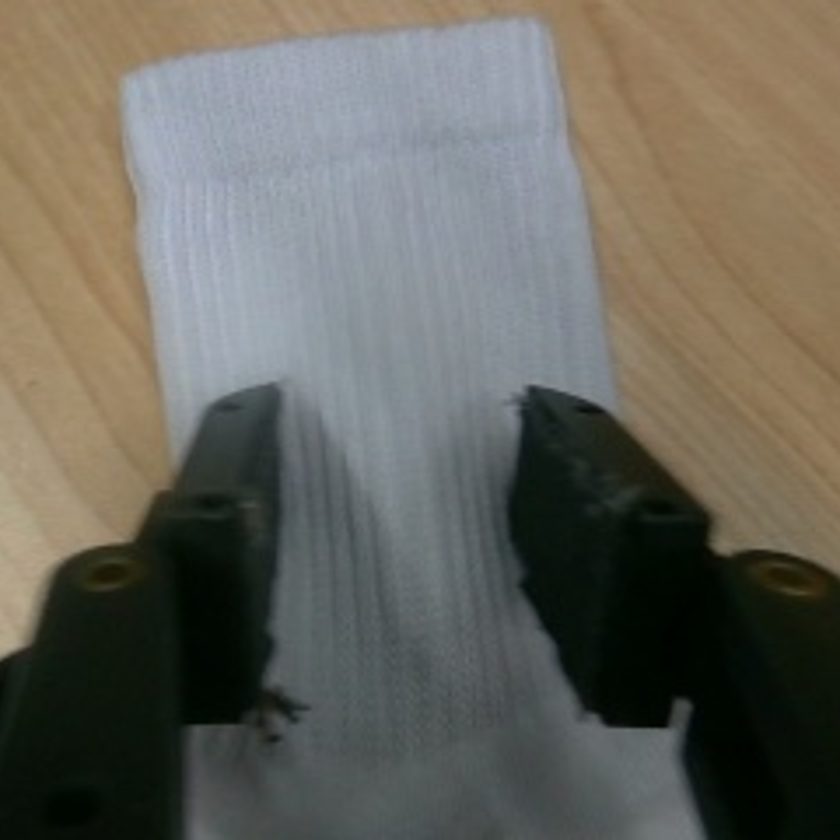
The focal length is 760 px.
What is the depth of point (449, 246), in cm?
12.2
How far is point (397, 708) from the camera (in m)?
0.106
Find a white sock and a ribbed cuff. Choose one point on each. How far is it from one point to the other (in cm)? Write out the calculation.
White sock: pixel (369, 253), depth ≈ 12.2 cm
Ribbed cuff: pixel (285, 106), depth ≈ 12.8 cm
Offset in the image plane ≈ 3.0 cm
Depth offset = 12.8 - 12.2 = 0.6 cm
Total distance = √(offset in the image plane² + depth offset²) = √(3.0² + 0.6²) = 3.1 cm
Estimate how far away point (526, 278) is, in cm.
12.1
